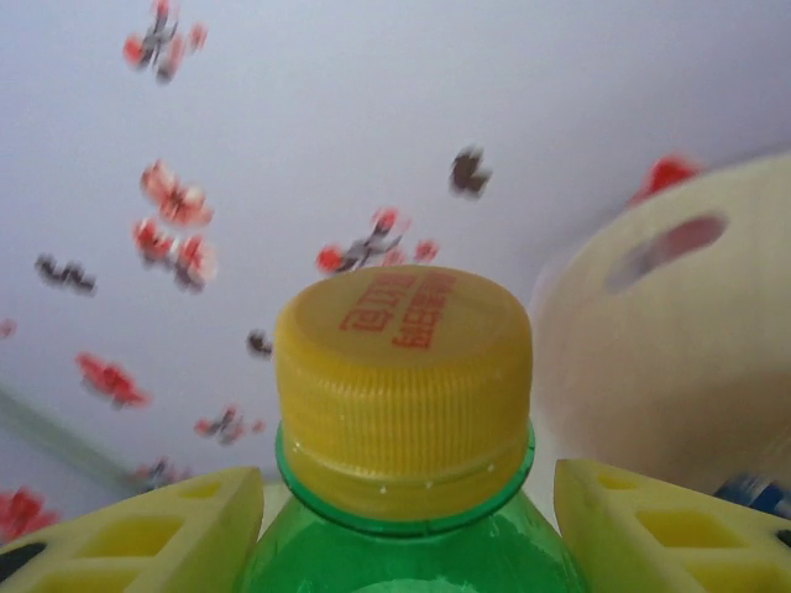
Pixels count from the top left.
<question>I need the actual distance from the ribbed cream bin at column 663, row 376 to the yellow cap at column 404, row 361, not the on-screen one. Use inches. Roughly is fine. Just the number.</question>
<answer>15</answer>
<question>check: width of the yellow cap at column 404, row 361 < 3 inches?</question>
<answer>Yes</answer>
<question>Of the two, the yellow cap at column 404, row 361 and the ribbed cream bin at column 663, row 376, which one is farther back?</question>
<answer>ribbed cream bin</answer>
